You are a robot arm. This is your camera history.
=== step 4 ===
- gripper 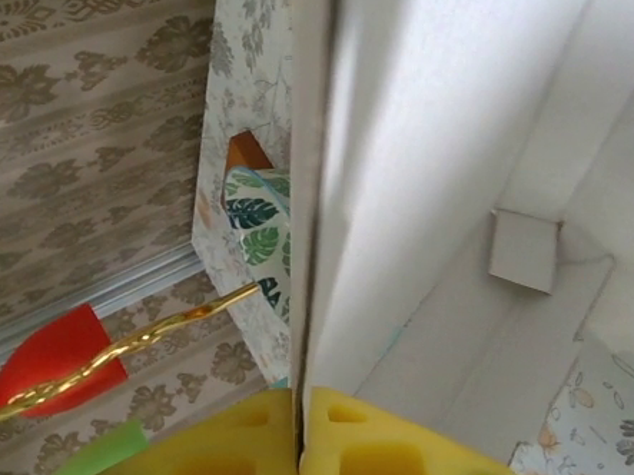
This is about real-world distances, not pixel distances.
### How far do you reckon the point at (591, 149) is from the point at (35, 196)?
approximately 51.4 cm

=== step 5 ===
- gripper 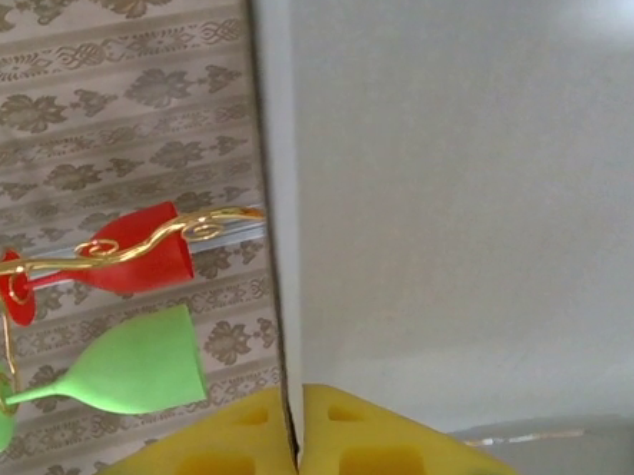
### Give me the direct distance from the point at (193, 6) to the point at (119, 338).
approximately 29.7 cm

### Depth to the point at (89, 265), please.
approximately 45.3 cm

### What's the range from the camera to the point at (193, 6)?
approximately 48.8 cm

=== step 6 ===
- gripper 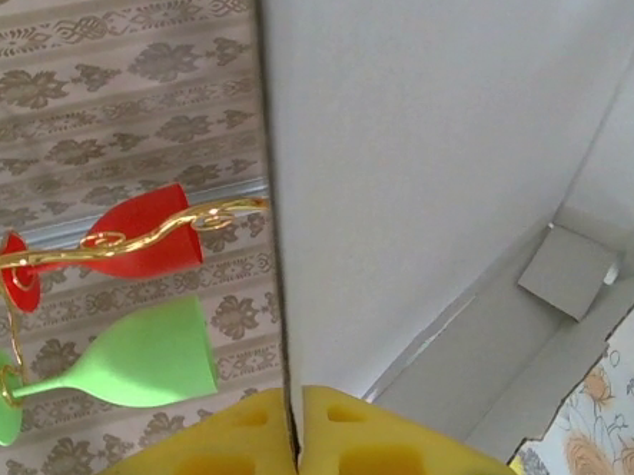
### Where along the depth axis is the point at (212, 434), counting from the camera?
approximately 7.5 cm

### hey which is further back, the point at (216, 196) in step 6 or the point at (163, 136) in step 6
the point at (216, 196) in step 6

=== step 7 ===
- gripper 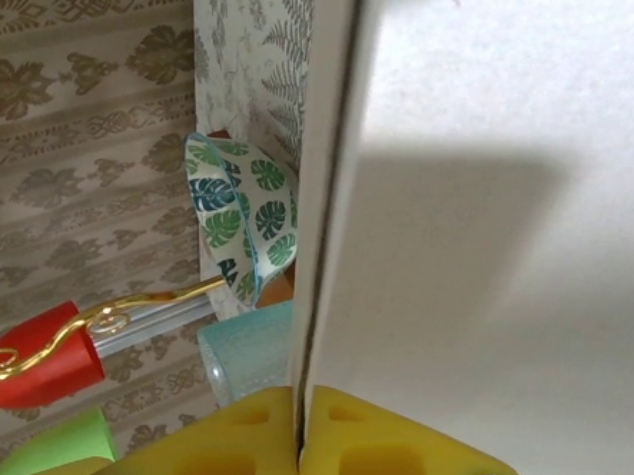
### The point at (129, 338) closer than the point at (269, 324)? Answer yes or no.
no

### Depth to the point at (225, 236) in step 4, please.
approximately 66.1 cm

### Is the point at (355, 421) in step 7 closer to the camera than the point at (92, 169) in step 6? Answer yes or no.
yes

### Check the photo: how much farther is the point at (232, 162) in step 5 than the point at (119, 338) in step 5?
approximately 31.8 cm

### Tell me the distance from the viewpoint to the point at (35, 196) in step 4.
approximately 54.1 cm

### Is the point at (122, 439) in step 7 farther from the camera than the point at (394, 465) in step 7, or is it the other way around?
the point at (122, 439) in step 7

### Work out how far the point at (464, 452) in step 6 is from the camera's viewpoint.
approximately 7.1 cm

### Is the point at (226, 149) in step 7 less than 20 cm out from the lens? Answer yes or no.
no

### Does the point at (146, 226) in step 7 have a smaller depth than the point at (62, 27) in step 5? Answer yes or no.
no

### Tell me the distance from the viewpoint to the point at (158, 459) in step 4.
approximately 6.9 cm

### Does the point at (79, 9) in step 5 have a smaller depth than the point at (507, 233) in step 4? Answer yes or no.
no

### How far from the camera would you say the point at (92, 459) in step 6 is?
approximately 78.2 cm

